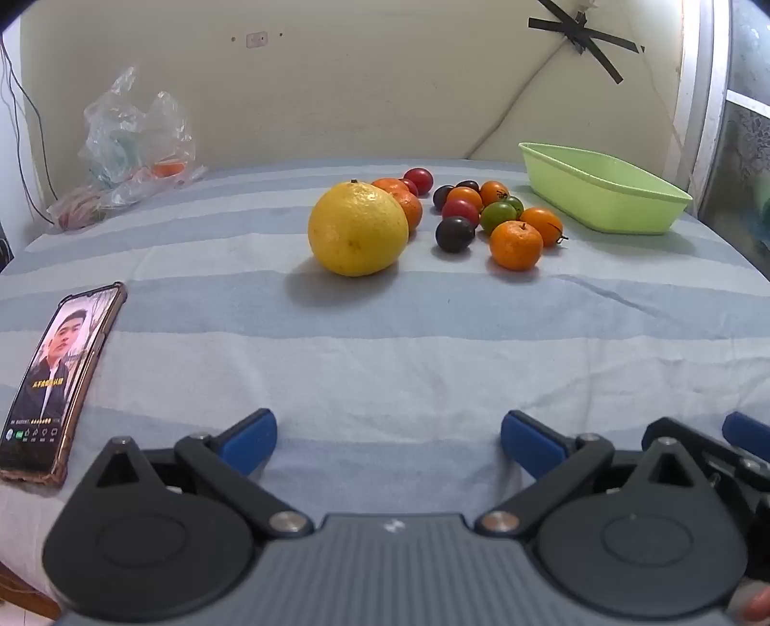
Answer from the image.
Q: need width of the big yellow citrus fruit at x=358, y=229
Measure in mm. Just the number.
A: 62
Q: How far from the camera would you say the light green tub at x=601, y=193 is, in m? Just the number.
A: 0.26
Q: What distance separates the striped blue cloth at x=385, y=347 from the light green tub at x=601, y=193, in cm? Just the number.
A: 24
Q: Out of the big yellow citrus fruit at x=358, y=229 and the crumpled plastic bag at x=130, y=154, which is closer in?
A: big yellow citrus fruit
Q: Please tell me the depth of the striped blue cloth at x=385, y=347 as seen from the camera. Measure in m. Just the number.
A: 0.19
